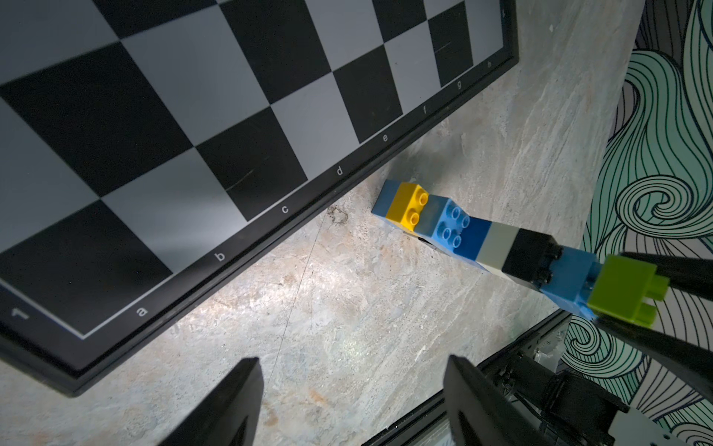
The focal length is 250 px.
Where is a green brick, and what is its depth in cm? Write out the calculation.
Location: (621, 289)
Opposite edges: (620, 319), (638, 261)
Size in pixels = √((638 − 620)² + (319 − 261)²) = 61 px
Real size ≈ 3.5 cm
Depth = focal length × real size / size in pixels = 250 × 3.5 / 61 = 14.3 cm
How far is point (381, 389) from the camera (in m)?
0.29
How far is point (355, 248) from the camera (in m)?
0.22
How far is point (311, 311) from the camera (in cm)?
21.2
